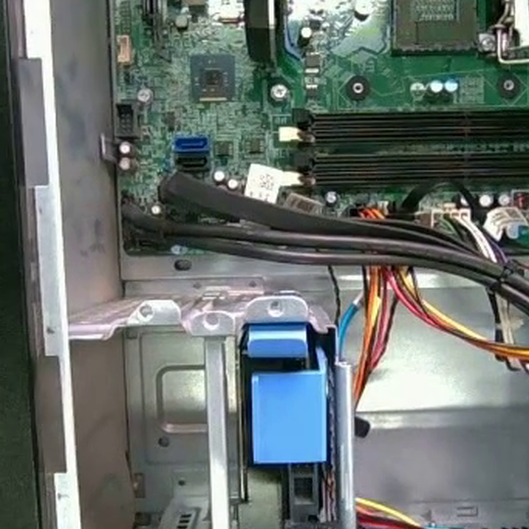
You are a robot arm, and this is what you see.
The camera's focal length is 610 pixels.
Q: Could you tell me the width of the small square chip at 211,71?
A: 21 millimetres.
